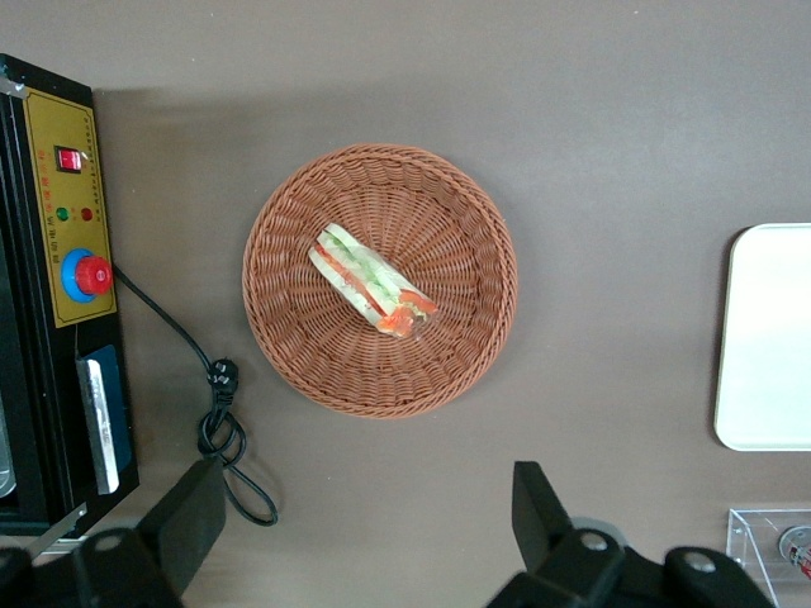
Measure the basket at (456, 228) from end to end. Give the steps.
Physical span ≈ 29.0 cm
Edge pixels: (242, 281), (516, 281)
Span in pixels = 516 - 242 = 274 px
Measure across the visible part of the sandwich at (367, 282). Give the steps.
Physical span ≈ 5.3 cm
Edge pixels: (350, 303), (386, 262)
Span in pixels = √((386 - 350)² + (303 - 262)²) = 55 px
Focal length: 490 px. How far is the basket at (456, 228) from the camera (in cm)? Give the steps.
Distance from the camera = focal length · physical span / span in pixels = 490 · 29.0 / 274 = 51.9 cm
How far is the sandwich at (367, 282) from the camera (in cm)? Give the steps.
Distance from the camera = focal length · physical span / span in pixels = 490 · 5.3 / 55 = 47.2 cm
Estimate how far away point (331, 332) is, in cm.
57.4
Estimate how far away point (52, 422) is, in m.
0.489
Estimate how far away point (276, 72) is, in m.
0.540
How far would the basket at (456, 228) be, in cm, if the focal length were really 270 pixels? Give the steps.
Distance from the camera = focal length · physical span / span in pixels = 270 · 29.0 / 274 = 28.6 cm
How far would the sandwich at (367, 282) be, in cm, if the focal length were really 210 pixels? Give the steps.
Distance from the camera = focal length · physical span / span in pixels = 210 · 5.3 / 55 = 20.2 cm
